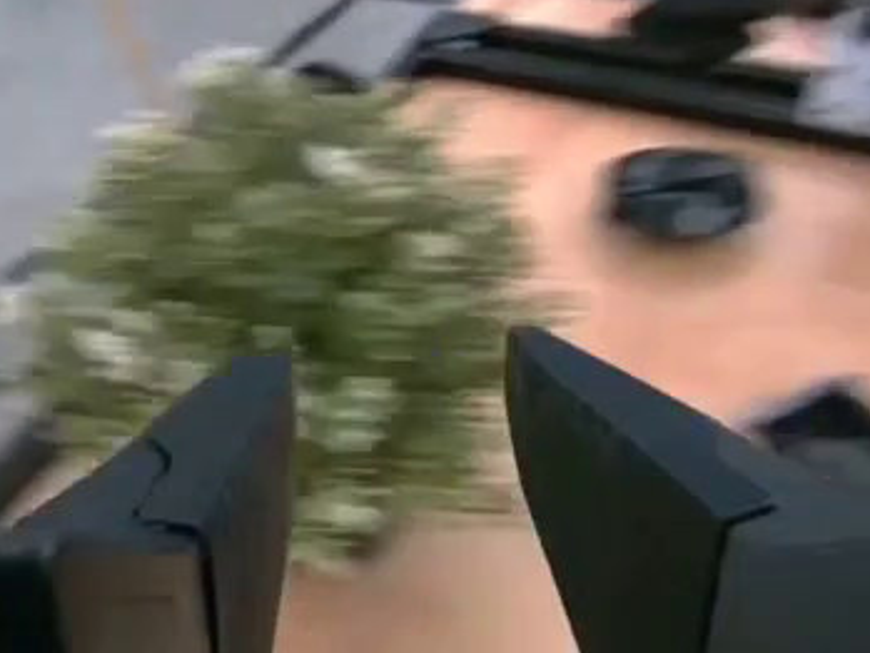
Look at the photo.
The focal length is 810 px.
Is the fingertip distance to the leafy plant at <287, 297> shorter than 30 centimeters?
Yes
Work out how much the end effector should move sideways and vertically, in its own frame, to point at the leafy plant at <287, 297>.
Left: 1.9 centimeters, down: 4.3 centimeters
